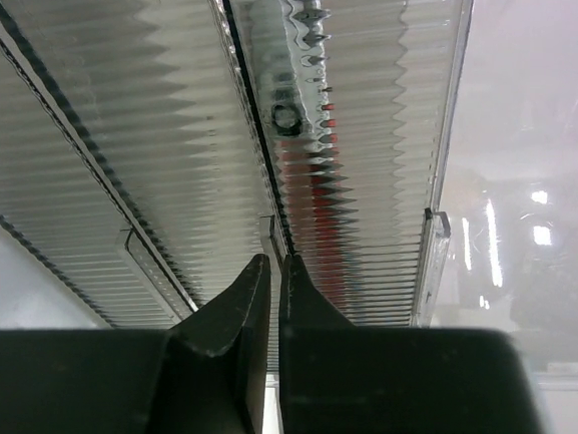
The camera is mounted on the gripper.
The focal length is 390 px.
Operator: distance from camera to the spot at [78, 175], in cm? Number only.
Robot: 13.0
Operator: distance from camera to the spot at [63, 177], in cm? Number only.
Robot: 13.1
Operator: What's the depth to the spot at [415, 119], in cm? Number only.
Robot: 10.9
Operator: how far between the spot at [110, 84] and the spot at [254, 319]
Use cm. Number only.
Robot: 7.4
